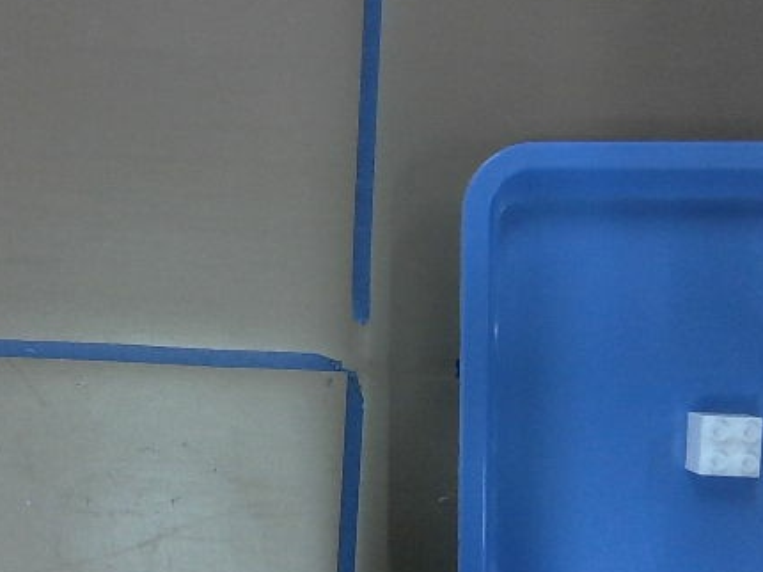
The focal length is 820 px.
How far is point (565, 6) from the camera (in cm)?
45.8
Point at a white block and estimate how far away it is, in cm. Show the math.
Position in the image: (724, 441)
Endpoints: (722, 474), (725, 414)
Size in the image = √((725 - 722)² + (474 - 414)²) = 60 px
Physical size ≈ 3.2 cm
Distance from the camera = focal length × physical size / size in the image = 820 × 3.2 / 60 = 43.7 cm
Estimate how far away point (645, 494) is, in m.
0.462
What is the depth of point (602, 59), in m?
0.457
